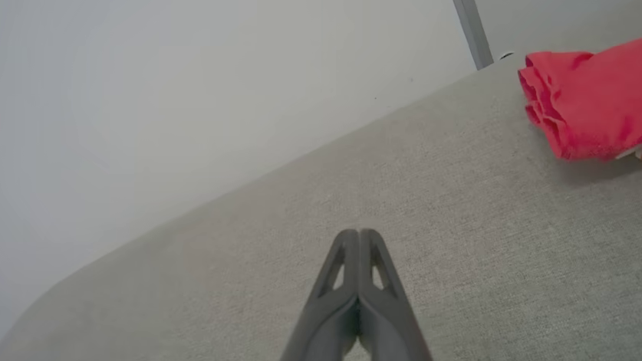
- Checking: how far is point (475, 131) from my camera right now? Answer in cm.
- Maybe 30.0 cm.
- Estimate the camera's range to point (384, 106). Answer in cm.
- About 63.0 cm from the camera.
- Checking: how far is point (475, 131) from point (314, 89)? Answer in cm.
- They're about 36.8 cm apart.
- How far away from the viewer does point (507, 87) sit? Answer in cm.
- It's roughly 32.9 cm from the lens.
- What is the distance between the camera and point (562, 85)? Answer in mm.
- Roughly 238 mm.
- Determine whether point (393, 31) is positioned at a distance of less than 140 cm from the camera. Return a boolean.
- true
